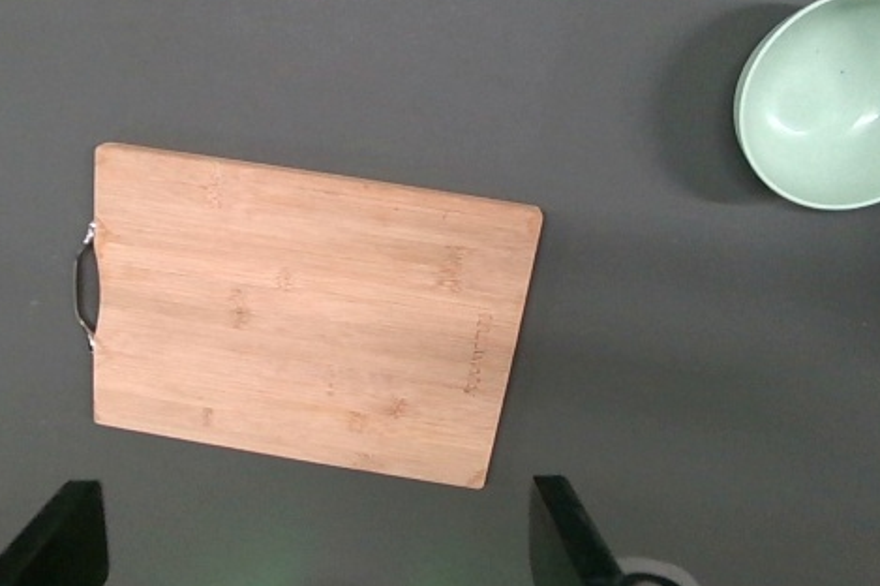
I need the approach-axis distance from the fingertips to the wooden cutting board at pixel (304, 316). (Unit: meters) 0.40 m
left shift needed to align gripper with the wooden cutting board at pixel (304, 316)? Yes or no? yes
